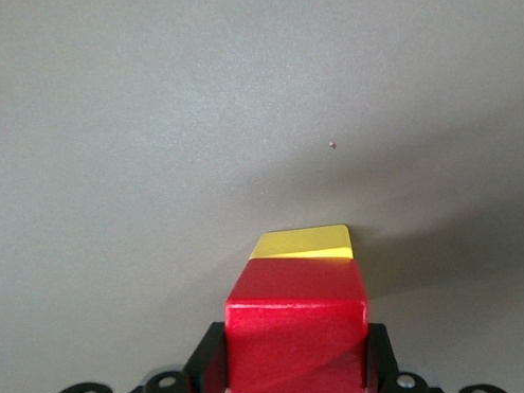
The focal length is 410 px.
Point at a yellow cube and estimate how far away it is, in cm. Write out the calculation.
Position in the image: (301, 243)
Edges: (258, 242), (350, 242)
Apparent size = 350 - 258 = 92 px
Real size ~ 5.1 cm
Depth = focal length * real size / apparent size = 410 * 5.1 / 92 = 22.7 cm
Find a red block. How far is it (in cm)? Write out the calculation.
Position in the image: (296, 343)
Edges: (227, 341), (364, 341)
Apparent size = 364 - 227 = 137 px
Real size ~ 5.0 cm
Depth = focal length * real size / apparent size = 410 * 5.0 / 137 = 15.0 cm
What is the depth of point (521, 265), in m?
0.242
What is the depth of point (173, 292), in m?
0.243
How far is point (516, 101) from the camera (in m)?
0.227
